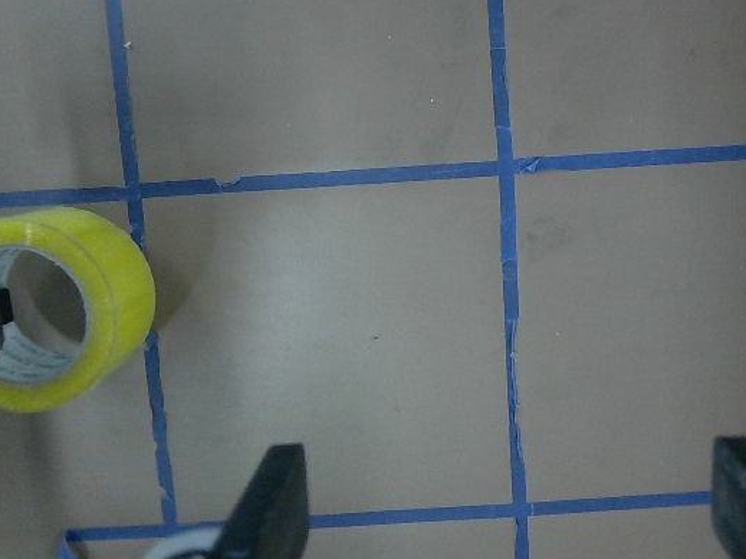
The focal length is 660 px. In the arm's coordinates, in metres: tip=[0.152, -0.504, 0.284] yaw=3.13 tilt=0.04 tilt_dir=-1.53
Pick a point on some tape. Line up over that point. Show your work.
Tape: pixel (36, 378)
Going straight down, the gripper lands at: (476, 278)
Offset right in the image ≈ -0.250 m
Offset up in the image ≈ -0.043 m
Image right, in the arm's axes = (cos(yaw), sin(yaw)) = (cos(3.13), sin(3.13)) = (-1.000, 0.012)
Image up, in the arm's axes = (-sin(yaw), cos(yaw)) = (-0.012, -1.000)
Move = offset right · image right + offset up · image up = -0.250 · (-1.000, 0.012) + (-0.043) · (-0.012, -1.000) = (0.251, 0.040) m
Goal = tip + move = (0.152, -0.504) + (0.251, 0.040) = (0.403, -0.464) m
Distance to move = √(0.251² + 0.040²) = 0.254 m
Lined up to begin with (within 0.02 m)? 0.254 ≥ 0.02, so no
